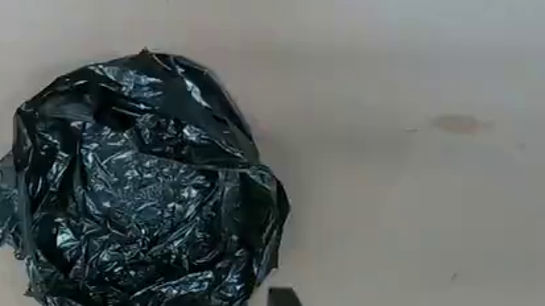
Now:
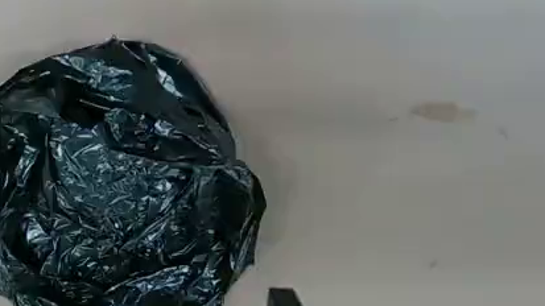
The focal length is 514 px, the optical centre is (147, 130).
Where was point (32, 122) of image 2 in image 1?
[65, 128]
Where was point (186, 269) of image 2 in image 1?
[210, 275]
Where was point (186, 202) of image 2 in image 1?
[211, 209]
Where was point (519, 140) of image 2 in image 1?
[537, 152]
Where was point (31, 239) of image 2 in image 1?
[61, 243]
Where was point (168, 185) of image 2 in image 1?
[193, 192]
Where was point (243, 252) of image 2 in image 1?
[266, 257]
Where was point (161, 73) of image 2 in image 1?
[189, 83]
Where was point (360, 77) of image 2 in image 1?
[379, 89]
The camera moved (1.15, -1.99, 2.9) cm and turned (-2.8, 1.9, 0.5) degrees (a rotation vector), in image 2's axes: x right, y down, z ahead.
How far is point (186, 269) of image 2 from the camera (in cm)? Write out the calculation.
Match in image 1: (210, 275)
Lens distortion: small
With the camera's turn undone = (210, 275) rotated by (2.8, -1.9, -0.5) degrees = (193, 247)
Shift in y = 247 - 269 = -22 px
Pixels from centre = 247 - 130 = 117 px
Depth = (focal length × move down - pixels from centre × move ahead) / shift = (514 × (-1.99) - 117 × 2.9) / (-22) = (-1022.86 - 339.3) / (-22) = -1362.16 / (-22) = 61.9 cm
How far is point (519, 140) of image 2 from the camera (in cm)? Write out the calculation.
Match in image 1: (537, 152)
Lens distortion: too large to triangulate
Depth by eye ≈ 60.6 cm
